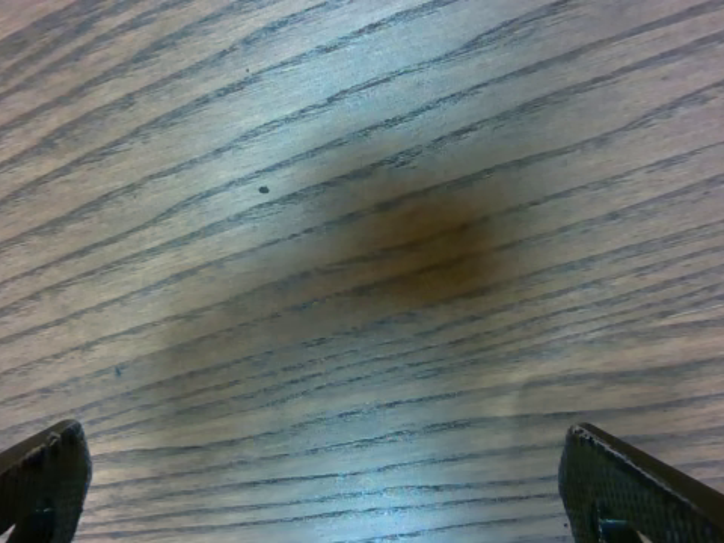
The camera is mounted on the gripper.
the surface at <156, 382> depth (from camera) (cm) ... 13.1
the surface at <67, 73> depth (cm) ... 11.6
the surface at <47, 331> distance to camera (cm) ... 13.0
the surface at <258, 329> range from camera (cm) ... 12.7
